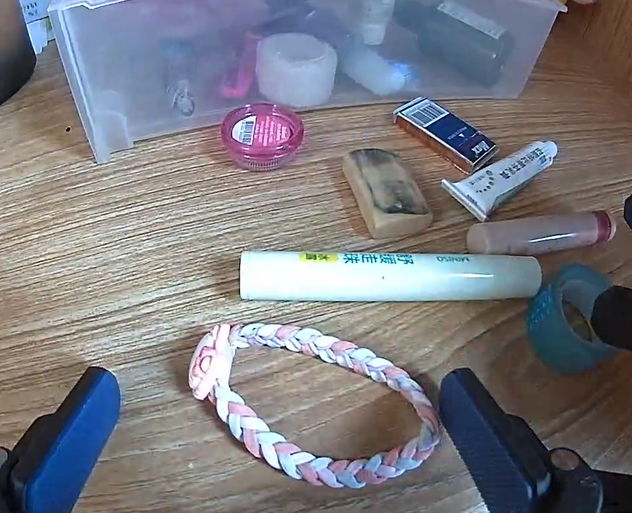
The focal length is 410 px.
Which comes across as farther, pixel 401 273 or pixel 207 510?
pixel 401 273

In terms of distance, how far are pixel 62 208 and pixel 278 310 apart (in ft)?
0.331

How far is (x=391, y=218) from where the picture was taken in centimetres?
14.7

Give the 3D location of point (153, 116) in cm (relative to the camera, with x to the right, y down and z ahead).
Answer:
(-6.9, -6.1, 16.1)

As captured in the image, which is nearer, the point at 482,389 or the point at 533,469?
the point at 533,469

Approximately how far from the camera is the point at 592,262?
160mm

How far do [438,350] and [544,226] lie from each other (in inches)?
2.83

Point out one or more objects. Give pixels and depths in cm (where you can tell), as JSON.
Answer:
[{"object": "clear plastic bin", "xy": [514, 27]}, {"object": "wooden desk", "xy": [12, 294], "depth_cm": 12.2}, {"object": "teal tape roll", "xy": [565, 328], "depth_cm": 11.9}, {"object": "long cream tube", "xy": [387, 277], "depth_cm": 12.8}, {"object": "braided bracelet", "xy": [313, 406]}]

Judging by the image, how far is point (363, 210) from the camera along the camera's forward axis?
0.155 metres

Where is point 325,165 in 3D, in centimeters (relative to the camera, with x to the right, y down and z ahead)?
(0.4, -3.9, 17.4)

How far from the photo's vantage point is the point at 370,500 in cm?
10.0

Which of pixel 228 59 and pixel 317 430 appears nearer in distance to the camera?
pixel 317 430

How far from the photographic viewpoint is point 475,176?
0.546ft

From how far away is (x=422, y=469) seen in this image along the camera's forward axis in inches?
4.18

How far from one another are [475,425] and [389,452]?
30 millimetres

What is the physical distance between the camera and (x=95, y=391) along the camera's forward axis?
90mm

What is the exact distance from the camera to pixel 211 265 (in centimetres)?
14.0

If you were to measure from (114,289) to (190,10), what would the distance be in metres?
0.105
